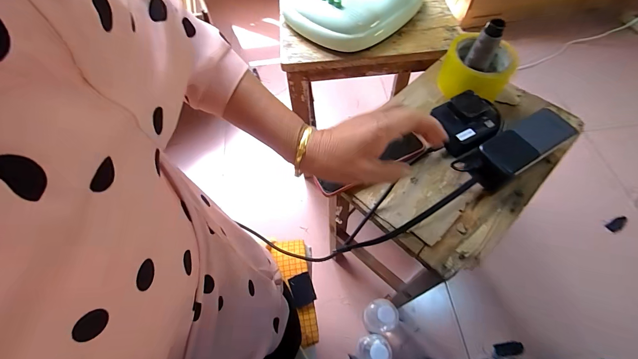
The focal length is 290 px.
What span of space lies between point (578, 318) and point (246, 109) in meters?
0.857

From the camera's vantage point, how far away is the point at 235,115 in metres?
0.294

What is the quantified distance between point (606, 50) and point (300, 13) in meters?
1.291

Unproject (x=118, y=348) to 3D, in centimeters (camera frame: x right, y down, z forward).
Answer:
(-12.1, 10.2, 17.7)

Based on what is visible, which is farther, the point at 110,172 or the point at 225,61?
the point at 225,61

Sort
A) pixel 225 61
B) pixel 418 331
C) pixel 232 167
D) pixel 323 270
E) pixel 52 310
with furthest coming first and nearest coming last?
pixel 232 167
pixel 323 270
pixel 418 331
pixel 225 61
pixel 52 310

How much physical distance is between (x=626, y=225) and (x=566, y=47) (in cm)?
73.6

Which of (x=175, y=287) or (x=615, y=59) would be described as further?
(x=615, y=59)

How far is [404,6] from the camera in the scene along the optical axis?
55.8cm

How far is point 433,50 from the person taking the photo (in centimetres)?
55.2

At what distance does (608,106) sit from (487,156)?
42.77 inches

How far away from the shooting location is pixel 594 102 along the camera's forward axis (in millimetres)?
1060

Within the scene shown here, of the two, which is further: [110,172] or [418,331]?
[418,331]

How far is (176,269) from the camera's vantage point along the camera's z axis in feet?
0.688

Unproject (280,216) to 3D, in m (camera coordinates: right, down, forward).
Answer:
(-0.142, 0.137, 1.089)

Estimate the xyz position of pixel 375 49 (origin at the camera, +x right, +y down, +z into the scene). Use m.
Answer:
(0.107, -0.247, 0.560)

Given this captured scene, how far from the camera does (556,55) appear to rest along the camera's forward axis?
1.137 meters

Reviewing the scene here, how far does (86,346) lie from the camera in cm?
15.5

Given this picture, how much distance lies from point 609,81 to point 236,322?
1474mm

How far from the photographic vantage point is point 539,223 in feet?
2.827

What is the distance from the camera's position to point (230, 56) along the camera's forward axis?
280 mm

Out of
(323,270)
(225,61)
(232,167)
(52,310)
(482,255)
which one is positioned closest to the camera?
(52,310)

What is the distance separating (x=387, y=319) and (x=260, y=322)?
29.3 centimetres
